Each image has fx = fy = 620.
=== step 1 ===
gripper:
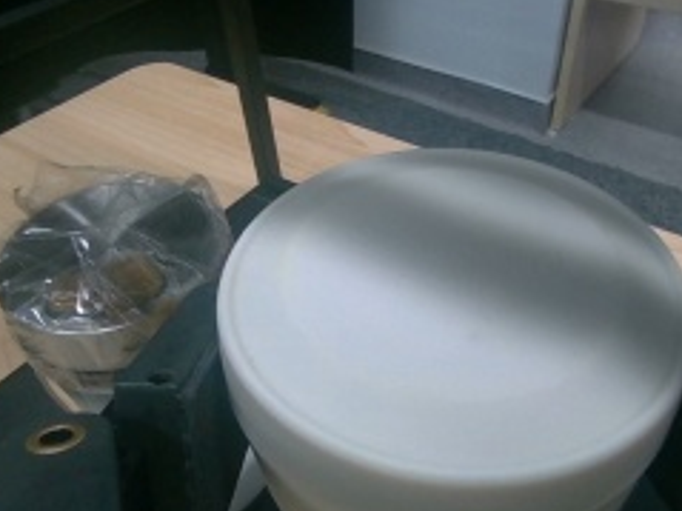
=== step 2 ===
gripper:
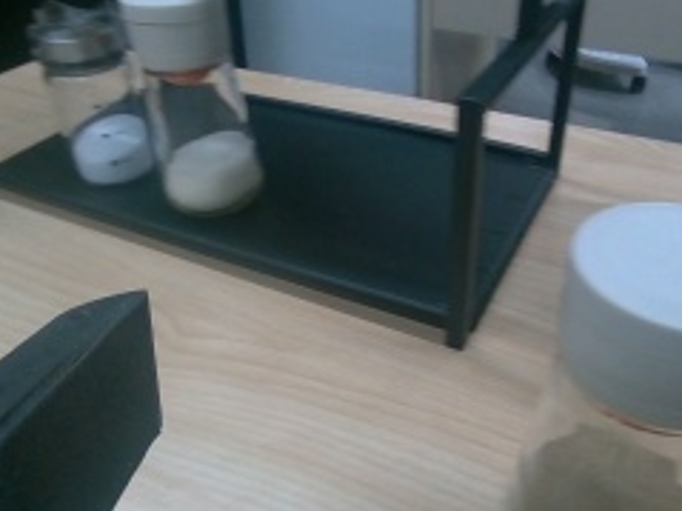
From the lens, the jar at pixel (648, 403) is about 14.9cm away.
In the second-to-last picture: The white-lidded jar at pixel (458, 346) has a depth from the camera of 6.9cm.
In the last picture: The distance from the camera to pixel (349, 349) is 31.6cm.
